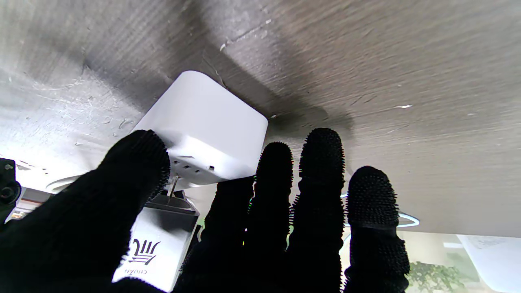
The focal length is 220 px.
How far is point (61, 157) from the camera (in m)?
0.26
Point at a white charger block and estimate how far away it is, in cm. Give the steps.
Position in the image: (209, 126)
Edges: (158, 100), (245, 176)
Size in pixels = √((245 - 158)² + (176 - 100)²) = 116 px
Real size ≈ 4.8 cm
Distance = focal length · real size / size in pixels = 220 · 4.8 / 116 = 9.1 cm
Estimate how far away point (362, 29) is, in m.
0.06
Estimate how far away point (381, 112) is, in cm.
9.6
